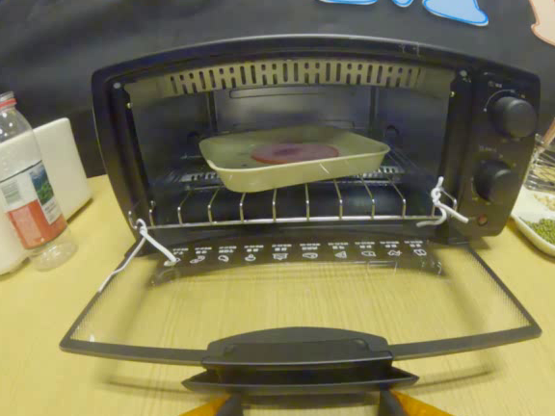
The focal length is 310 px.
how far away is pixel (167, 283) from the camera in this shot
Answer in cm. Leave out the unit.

25.1

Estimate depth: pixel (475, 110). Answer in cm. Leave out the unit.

18.8

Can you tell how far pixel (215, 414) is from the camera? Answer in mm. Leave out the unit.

105

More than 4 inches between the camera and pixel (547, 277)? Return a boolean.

True

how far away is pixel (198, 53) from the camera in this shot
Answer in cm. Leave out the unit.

19.0

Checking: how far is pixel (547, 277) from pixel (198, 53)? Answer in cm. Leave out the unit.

36.4

